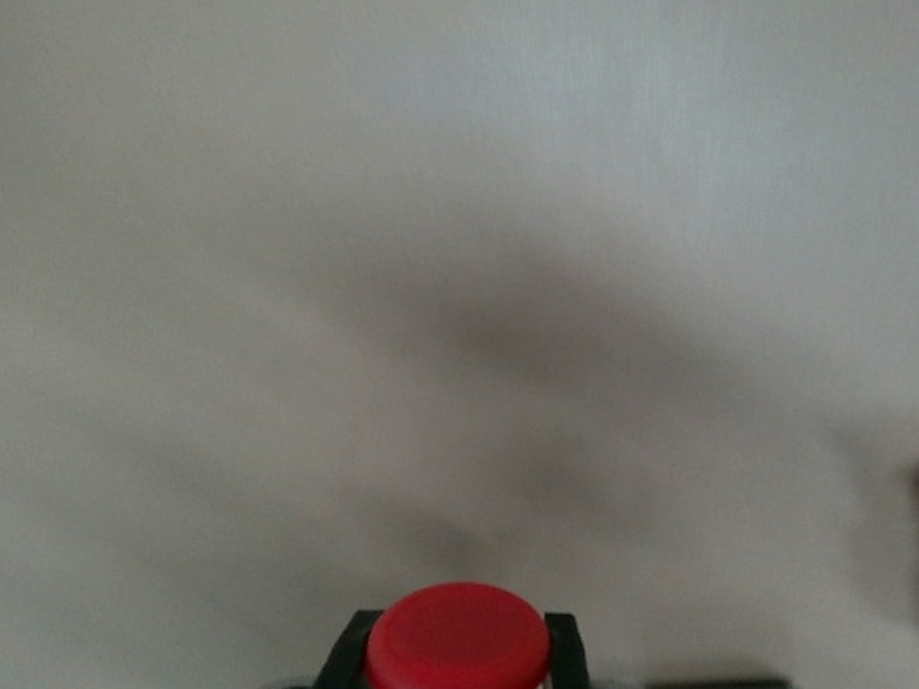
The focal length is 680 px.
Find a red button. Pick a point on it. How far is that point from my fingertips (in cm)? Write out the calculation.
Where the fingertips would meet: at (468, 655), depth ≈ 16.4 cm
Red button: at (460, 651), depth ≈ 12.6 cm
Ahead = object depth − fingertip depth = 12.6 − 16.4 = -3.8 cm
Right of the fingertips ≈ 0.1 cm
Down from the fingertips ≈ -1.5 cm
Distance = √(ahead² + right² + down²) = √((-3.8)² + 0.1² + (-1.5)²) = 4.1 cm
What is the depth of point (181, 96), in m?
0.224
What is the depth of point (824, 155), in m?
0.211
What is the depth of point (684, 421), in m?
0.243
